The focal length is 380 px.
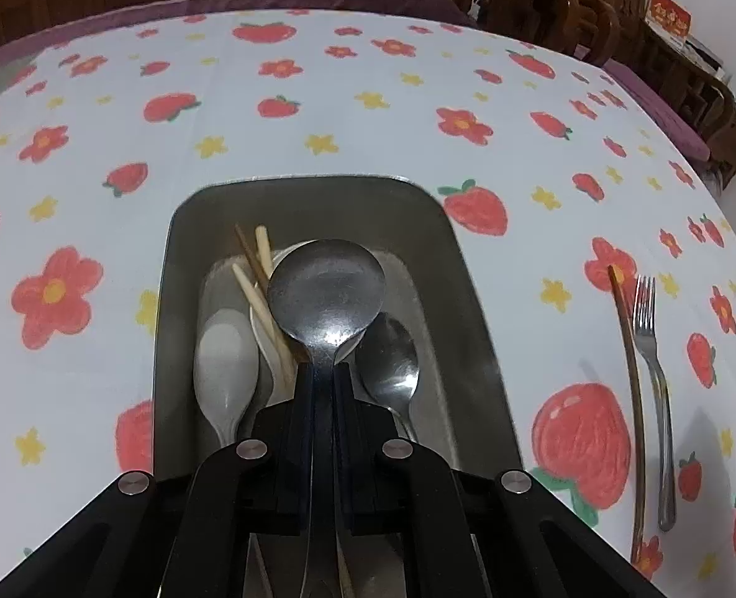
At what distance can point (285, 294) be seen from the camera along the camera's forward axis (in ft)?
0.457

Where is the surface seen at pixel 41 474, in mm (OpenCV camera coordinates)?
(-155, 91, 121)

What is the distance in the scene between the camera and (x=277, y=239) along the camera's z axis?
0.610 ft

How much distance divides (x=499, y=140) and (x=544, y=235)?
11.0 cm

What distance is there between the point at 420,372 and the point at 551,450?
8.6 cm

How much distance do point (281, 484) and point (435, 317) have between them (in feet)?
0.438

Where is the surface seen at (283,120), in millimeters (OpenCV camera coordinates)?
(-65, -142, 275)

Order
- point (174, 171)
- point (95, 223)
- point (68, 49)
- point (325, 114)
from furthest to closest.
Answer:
point (68, 49) > point (325, 114) > point (174, 171) > point (95, 223)

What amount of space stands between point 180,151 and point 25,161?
0.530 ft

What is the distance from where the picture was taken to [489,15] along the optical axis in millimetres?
781

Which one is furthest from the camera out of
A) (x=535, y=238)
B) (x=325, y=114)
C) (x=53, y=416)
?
(x=325, y=114)

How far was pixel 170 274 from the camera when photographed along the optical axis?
0.136m

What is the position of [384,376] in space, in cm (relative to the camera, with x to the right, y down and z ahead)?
(0.8, 3.3, 16.4)

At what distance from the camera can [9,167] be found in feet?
0.691

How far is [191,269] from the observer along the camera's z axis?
0.163 meters

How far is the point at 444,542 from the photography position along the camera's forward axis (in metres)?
0.055

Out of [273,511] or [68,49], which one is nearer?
[273,511]

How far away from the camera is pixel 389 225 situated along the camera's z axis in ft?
0.647

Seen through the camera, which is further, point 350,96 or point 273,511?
point 350,96

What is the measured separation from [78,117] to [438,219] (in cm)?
34.0

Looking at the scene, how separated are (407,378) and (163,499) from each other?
0.117m

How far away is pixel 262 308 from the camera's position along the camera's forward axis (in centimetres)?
16.8
